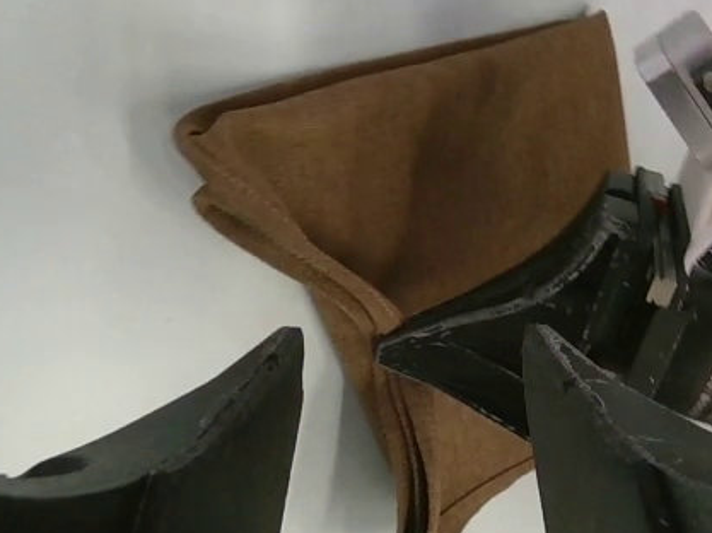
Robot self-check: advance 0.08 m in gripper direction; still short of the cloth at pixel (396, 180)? Yep.
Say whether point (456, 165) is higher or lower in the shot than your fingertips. Higher.
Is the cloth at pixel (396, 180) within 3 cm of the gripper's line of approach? Nope.
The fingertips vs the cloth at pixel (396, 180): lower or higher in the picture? Lower.
